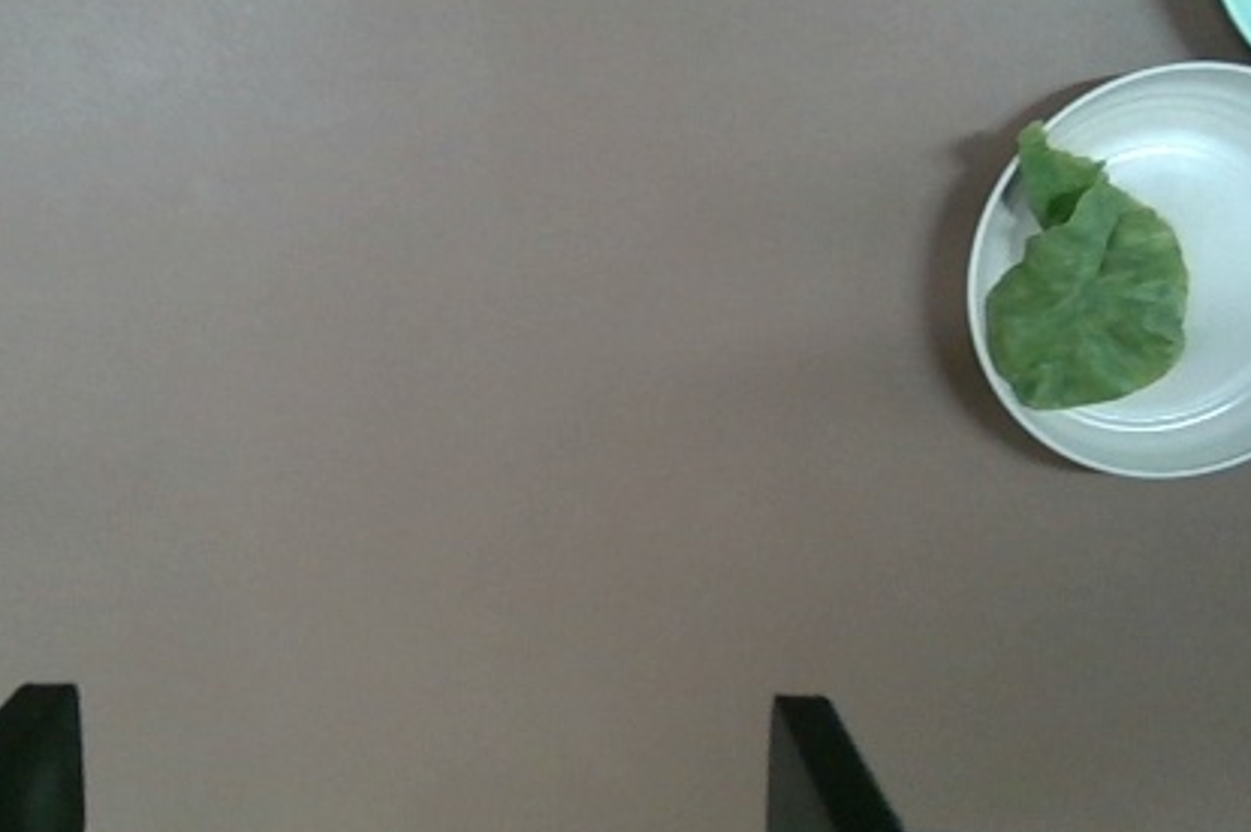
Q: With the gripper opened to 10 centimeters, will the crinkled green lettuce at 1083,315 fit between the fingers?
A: Yes.
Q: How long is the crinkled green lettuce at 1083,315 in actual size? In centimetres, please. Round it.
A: Around 12 centimeters, longest side.
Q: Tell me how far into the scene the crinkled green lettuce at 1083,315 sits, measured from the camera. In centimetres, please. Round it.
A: About 56 centimeters.
